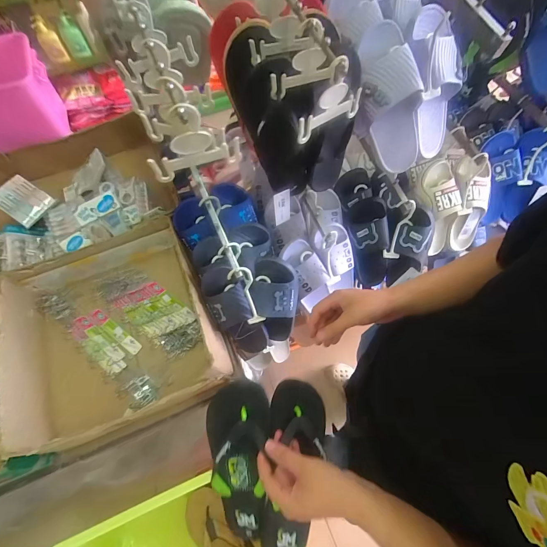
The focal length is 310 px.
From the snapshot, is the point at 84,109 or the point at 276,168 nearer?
the point at 276,168

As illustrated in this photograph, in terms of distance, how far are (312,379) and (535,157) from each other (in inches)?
43.72

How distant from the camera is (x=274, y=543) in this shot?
0.44 metres

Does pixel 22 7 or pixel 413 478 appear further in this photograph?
pixel 22 7

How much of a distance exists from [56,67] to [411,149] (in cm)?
202.6

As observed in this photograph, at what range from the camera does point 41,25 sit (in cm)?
160.6

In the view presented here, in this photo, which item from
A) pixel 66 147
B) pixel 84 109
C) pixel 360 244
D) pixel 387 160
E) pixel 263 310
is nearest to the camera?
pixel 387 160

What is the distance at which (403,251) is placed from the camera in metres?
0.78

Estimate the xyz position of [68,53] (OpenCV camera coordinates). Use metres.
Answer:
(-1.079, -1.167, 1.711)

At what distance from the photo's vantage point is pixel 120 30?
20.13 inches

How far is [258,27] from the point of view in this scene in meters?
0.47

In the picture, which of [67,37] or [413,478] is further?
[67,37]

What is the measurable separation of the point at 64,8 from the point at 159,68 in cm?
179.9

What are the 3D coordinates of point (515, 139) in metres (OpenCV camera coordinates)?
(0.669, -0.369, 0.834)

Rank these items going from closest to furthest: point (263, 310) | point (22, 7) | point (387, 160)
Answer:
point (387, 160) < point (263, 310) < point (22, 7)

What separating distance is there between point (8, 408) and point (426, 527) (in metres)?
0.77

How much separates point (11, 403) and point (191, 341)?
369mm

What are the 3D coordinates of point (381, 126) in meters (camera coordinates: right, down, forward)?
(0.203, -0.273, 0.573)

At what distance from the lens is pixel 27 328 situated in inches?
30.43

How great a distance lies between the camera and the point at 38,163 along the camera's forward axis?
3.490 feet

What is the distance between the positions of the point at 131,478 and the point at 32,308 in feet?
2.39

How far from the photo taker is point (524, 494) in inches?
8.30

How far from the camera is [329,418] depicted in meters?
1.35
